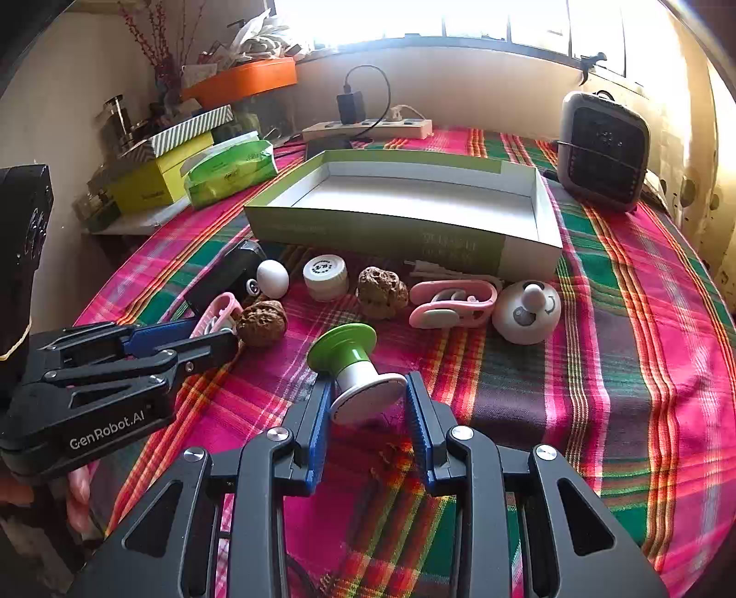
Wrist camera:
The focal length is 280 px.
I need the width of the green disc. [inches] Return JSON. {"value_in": 0.6}
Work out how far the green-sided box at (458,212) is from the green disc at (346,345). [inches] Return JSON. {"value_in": 6.9}
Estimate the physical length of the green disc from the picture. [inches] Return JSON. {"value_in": 1.3}
